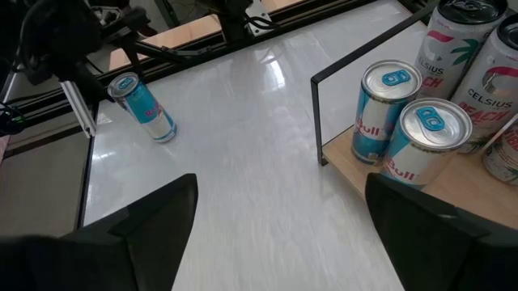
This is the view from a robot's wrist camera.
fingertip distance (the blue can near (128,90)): 37.4 centimetres
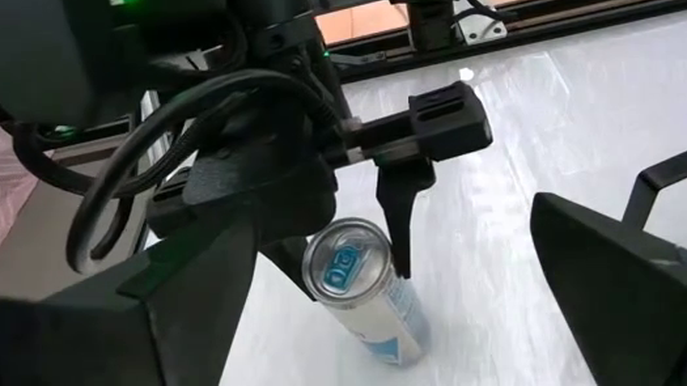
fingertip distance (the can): 13.3 centimetres
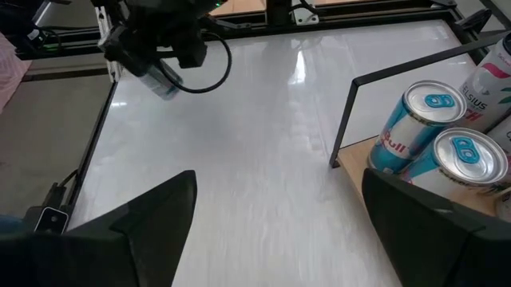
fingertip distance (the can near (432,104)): 20.7 centimetres
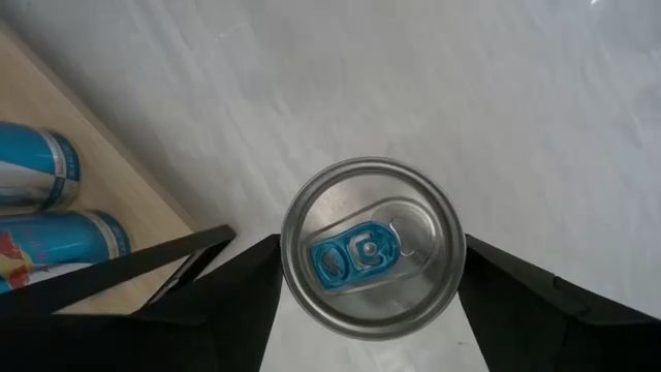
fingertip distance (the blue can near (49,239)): 14.7 centimetres
